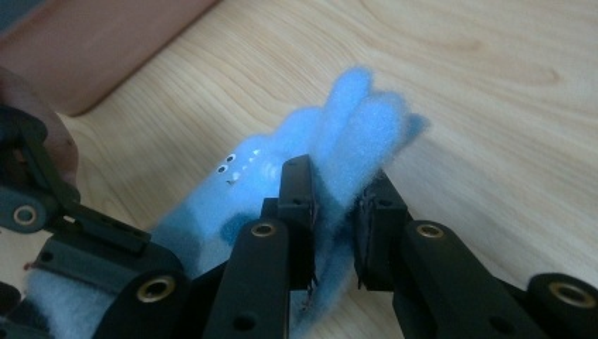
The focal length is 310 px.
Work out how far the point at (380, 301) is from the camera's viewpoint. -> 13.2 cm
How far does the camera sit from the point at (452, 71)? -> 17.1 cm
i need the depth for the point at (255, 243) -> 6.6 cm
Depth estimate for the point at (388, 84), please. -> 17.9 cm
